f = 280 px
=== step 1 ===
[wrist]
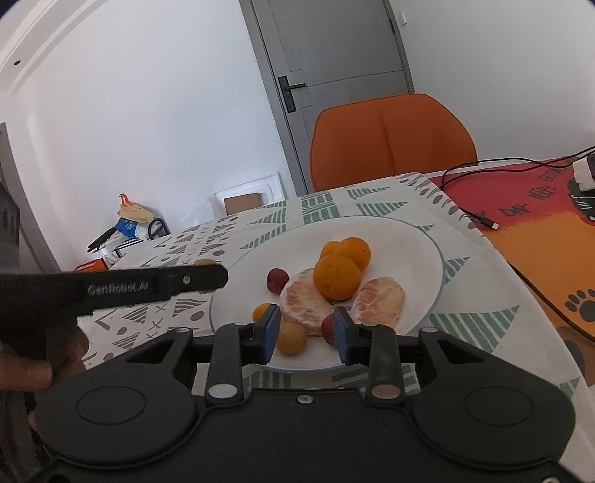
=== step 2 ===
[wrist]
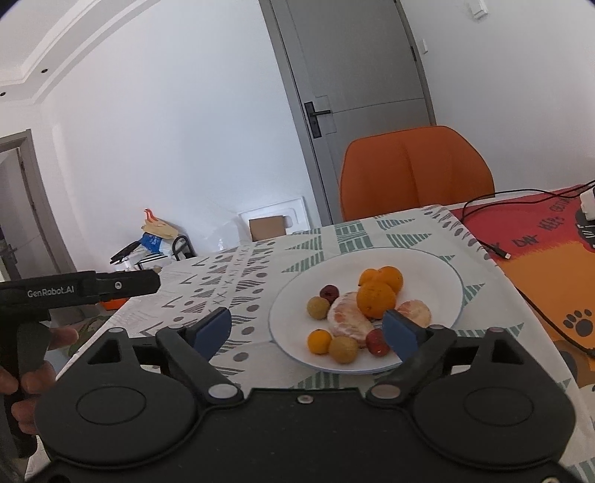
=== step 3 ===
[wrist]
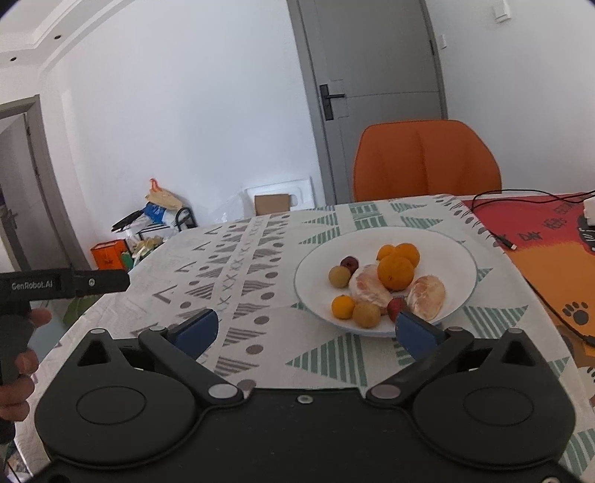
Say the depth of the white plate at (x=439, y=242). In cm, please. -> 33
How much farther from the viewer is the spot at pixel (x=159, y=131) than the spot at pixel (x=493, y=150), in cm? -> 68
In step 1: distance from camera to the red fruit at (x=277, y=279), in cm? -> 27
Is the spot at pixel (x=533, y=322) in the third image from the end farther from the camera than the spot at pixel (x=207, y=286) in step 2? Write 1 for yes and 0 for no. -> 0
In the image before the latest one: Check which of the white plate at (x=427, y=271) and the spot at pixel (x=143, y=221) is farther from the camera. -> spot at pixel (x=143, y=221)
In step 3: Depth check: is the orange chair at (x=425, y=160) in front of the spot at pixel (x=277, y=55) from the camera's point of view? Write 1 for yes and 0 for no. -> 1
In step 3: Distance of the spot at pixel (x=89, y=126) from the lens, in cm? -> 170
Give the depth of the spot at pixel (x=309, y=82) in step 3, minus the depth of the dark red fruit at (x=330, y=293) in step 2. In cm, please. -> 118
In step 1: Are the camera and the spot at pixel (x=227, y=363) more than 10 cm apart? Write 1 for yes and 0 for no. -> 0
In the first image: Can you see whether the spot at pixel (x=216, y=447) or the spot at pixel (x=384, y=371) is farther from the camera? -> spot at pixel (x=384, y=371)
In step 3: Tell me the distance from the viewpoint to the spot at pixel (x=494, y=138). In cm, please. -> 100
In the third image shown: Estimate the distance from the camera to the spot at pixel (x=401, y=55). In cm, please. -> 136
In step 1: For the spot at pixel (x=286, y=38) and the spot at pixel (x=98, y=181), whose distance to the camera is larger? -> spot at pixel (x=98, y=181)
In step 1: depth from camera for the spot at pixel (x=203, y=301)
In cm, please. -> 31
